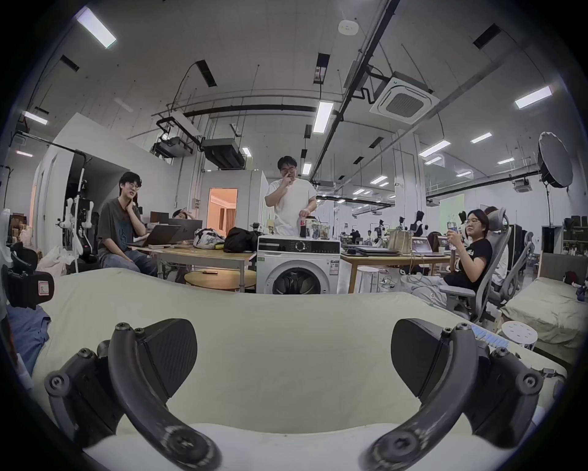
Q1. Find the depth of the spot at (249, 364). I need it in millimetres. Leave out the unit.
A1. 324

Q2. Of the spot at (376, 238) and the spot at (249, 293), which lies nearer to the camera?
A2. spot at (249, 293)

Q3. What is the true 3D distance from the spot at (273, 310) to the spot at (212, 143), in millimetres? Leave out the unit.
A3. 5261

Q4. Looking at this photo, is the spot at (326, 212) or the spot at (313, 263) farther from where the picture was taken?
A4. spot at (326, 212)

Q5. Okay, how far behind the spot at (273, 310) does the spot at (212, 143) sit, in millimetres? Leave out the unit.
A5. 3645

